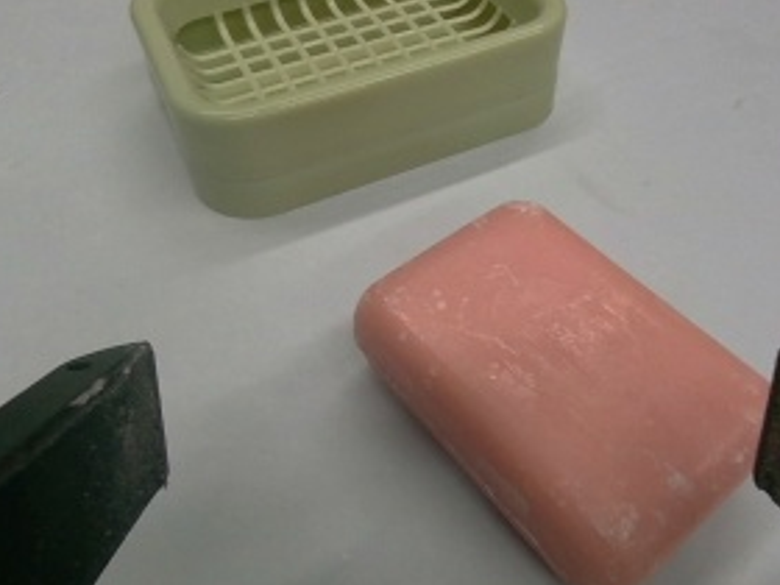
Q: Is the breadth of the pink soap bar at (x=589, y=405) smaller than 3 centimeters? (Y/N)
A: N.
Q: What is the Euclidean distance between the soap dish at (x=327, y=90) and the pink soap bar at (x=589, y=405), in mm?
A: 104 millimeters.
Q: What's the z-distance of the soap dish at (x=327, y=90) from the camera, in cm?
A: 15.8 centimeters.
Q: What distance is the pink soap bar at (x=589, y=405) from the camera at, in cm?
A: 11.4 centimeters.
